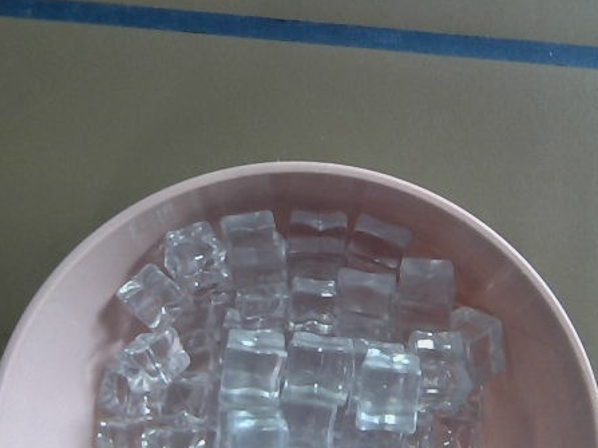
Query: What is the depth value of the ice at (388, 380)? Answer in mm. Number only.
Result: 242
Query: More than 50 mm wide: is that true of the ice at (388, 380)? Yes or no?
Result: No.
